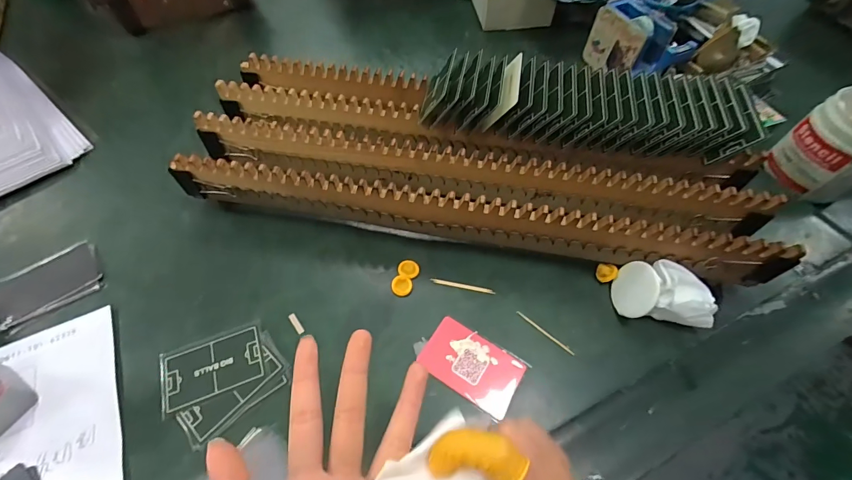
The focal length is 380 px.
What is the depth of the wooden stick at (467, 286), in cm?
38.4
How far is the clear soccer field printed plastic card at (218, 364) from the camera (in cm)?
33.8
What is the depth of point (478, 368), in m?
0.34
